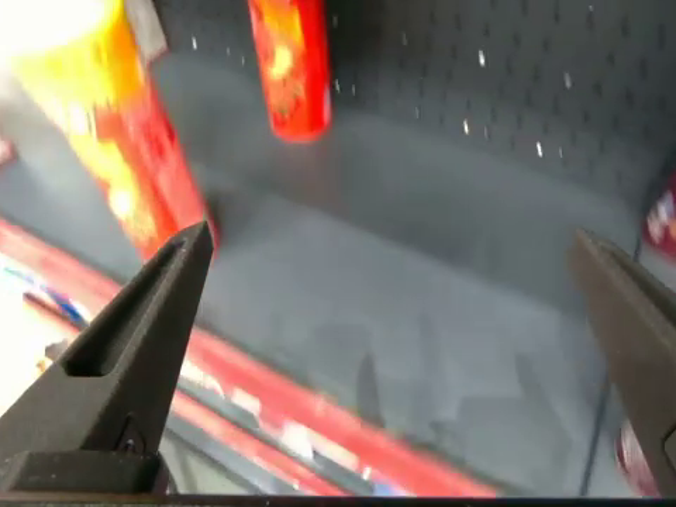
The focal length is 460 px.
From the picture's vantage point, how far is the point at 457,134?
49.1 centimetres

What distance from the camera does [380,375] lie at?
0.352m

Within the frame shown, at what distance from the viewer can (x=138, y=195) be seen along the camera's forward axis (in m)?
0.324

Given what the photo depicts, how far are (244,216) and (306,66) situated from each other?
0.153m

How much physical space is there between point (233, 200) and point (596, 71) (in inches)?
13.85

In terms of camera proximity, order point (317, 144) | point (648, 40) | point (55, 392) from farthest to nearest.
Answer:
point (317, 144), point (648, 40), point (55, 392)

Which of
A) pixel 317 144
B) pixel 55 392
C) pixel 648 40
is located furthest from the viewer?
pixel 317 144

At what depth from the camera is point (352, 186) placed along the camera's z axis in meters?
0.469

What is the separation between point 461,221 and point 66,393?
406 mm

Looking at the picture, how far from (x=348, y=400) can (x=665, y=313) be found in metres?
0.277

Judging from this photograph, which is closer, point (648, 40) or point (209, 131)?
point (648, 40)

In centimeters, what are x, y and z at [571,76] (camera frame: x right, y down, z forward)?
(20.6, -15.7, 39.3)

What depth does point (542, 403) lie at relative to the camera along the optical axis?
0.340 metres

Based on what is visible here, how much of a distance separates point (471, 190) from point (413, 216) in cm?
7.3

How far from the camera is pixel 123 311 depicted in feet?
0.304

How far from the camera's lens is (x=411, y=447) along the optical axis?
325 millimetres

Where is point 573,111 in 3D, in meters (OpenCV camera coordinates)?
(0.219, -0.132, 0.413)

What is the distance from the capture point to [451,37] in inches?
16.46

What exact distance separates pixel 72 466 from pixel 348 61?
1.618 ft

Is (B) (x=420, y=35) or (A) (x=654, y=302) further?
(B) (x=420, y=35)

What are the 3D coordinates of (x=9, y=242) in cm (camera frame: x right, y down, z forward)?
(-31.2, -1.0, 44.1)

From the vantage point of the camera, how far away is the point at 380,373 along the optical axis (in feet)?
1.158

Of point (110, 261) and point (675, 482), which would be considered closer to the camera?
point (675, 482)
